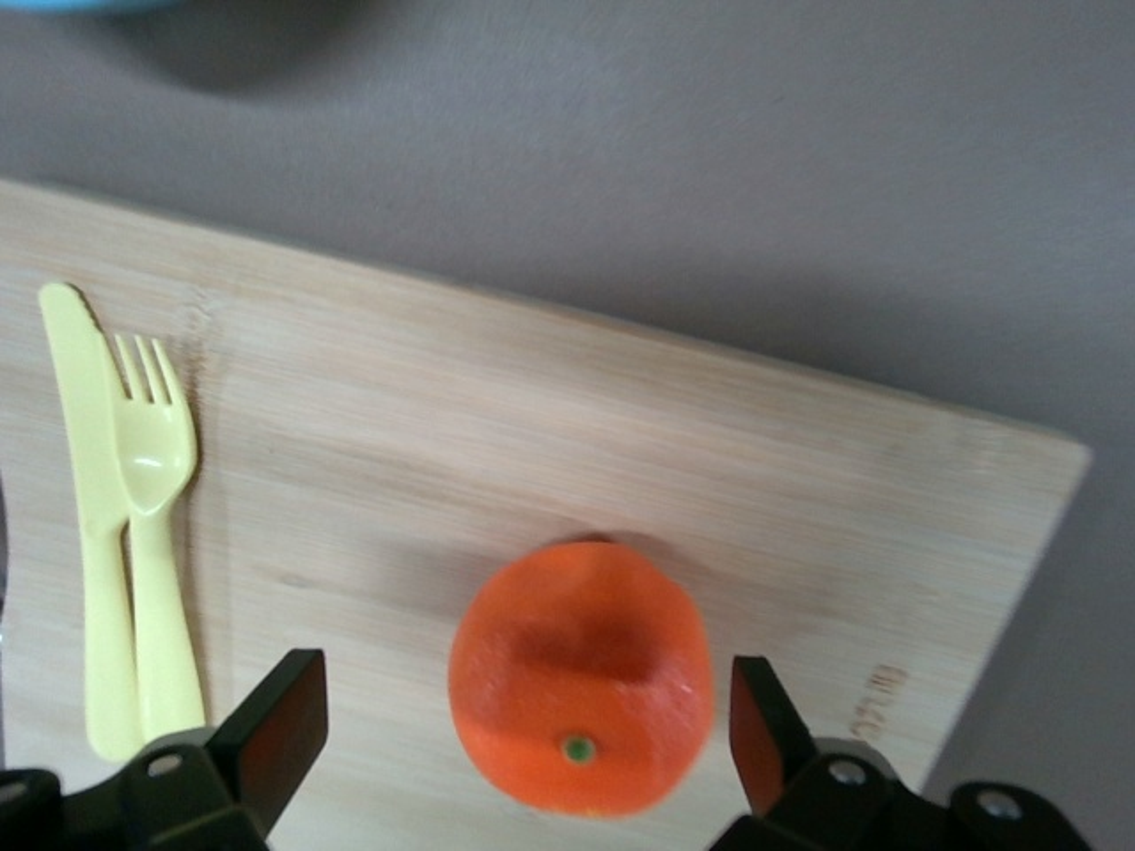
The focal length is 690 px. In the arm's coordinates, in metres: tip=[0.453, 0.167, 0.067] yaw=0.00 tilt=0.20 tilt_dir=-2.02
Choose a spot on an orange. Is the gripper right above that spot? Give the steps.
Orange: pixel (582, 679)
Going straight down, the gripper lands at: (534, 674)
Error right in the picture ≈ 0.012 m
Error up in the picture ≈ -0.001 m
Picture right, in the arm's axes = (cos(yaw), sin(yaw)) = (cos(0.00), sin(0.00)) = (1.000, 0.000)
Picture up, in the arm's axes = (-sin(yaw), cos(yaw)) = (0.000, 1.000)
Move = error right × picture right + error up × picture up = 0.012 × (1.000, 0.000) + (-0.001) × (0.000, 1.000) = (0.012, -0.001) m
New position = tip + move = (0.453, 0.167) + (0.012, -0.001) = (0.465, 0.166) m
Distance to move = √(0.012² + (-0.001)²) = 0.012 m
Lined up (within 0.02 m)? 0.012 < 0.02, so yes
